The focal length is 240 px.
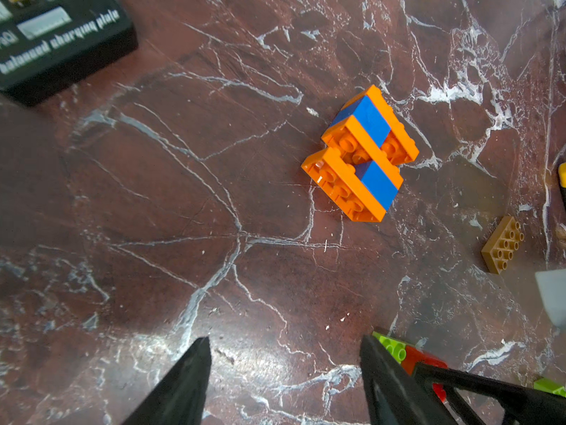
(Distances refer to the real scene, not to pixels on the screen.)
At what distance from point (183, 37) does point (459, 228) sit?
0.303m

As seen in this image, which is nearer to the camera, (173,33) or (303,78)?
(173,33)

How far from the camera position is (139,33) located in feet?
0.458

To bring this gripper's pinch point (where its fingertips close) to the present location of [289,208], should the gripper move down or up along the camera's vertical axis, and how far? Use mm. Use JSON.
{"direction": "up", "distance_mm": 53}

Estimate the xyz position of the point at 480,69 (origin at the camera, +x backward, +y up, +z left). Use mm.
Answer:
(-277, 158, -232)

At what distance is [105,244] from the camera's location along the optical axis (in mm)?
132

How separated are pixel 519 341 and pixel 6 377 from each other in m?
0.490

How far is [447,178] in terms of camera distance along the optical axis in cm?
25.1

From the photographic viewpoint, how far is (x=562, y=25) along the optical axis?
0.366 m

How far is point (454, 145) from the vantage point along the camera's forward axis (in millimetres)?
257

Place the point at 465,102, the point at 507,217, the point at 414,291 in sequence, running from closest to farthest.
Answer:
1. the point at 414,291
2. the point at 465,102
3. the point at 507,217

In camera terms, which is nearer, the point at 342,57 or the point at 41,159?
the point at 41,159

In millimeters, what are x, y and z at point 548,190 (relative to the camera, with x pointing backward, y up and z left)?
(-343, 30, -386)

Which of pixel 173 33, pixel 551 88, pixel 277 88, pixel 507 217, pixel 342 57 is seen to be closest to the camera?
pixel 173 33

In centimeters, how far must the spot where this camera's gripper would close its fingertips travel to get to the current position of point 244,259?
7.6

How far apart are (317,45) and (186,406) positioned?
8.73 inches

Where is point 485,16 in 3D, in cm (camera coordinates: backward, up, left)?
(-28.3, 22.0, -24.4)

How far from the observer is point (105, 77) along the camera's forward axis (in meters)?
0.133

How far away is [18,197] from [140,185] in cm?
5.3

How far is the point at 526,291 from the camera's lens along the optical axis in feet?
1.039

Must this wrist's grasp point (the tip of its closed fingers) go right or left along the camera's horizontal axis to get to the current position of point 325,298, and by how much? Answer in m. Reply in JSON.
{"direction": "right", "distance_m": 0.033}

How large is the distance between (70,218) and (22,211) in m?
0.019

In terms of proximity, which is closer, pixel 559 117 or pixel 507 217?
pixel 507 217

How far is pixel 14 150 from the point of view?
11.8 cm

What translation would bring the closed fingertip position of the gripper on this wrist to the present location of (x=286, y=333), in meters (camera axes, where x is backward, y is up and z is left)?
(-0.080, -0.033, -0.002)

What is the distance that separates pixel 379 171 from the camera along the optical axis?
0.172 meters

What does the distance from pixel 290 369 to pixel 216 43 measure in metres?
0.220
